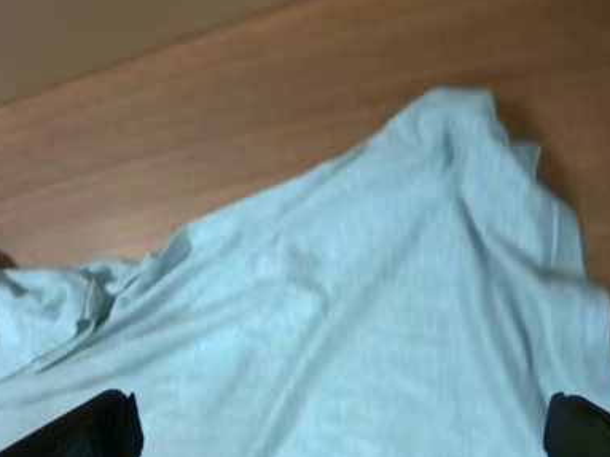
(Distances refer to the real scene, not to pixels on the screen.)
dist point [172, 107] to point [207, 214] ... 100mm
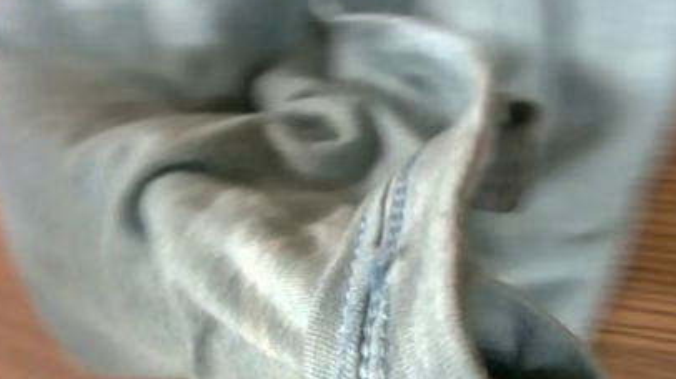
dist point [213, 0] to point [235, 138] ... 50mm
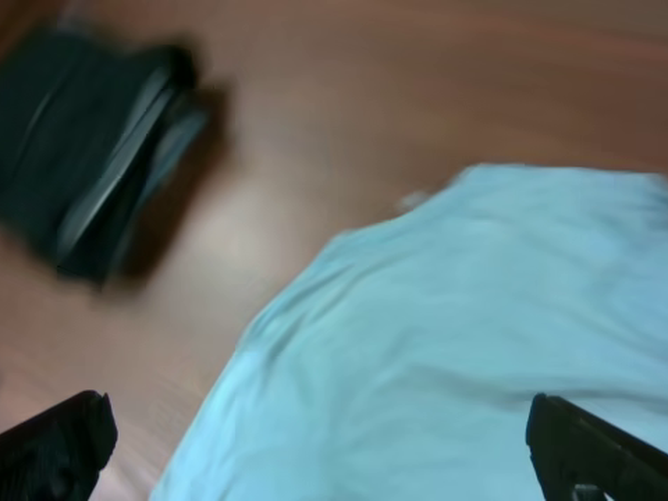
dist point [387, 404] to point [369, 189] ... 221mm
